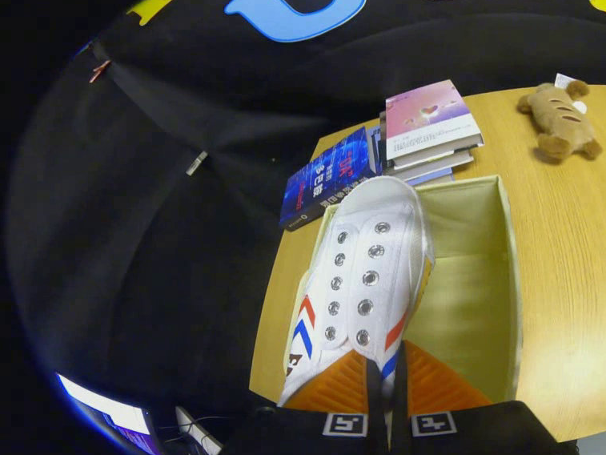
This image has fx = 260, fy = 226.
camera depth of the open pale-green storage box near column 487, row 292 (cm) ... 26.2
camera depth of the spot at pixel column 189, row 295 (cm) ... 76.4
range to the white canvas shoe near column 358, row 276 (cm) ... 14.3
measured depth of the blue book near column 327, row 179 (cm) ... 53.1
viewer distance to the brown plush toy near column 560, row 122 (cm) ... 23.5
